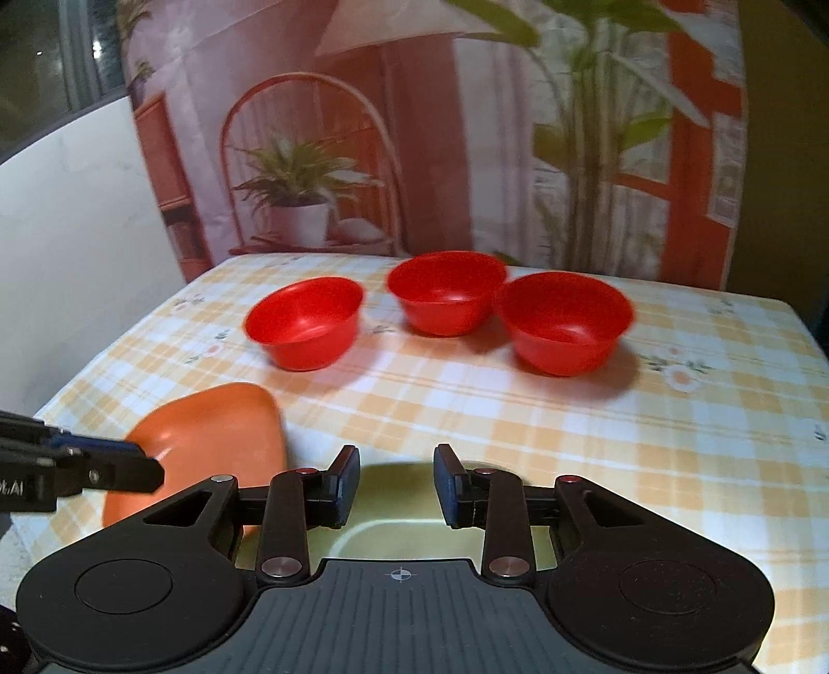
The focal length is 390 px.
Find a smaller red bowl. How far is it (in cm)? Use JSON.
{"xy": [306, 324], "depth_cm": 39.7}
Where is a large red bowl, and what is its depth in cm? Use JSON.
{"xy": [565, 321], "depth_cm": 34.1}
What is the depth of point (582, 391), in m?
0.28
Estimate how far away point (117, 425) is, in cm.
33.0
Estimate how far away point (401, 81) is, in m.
0.45
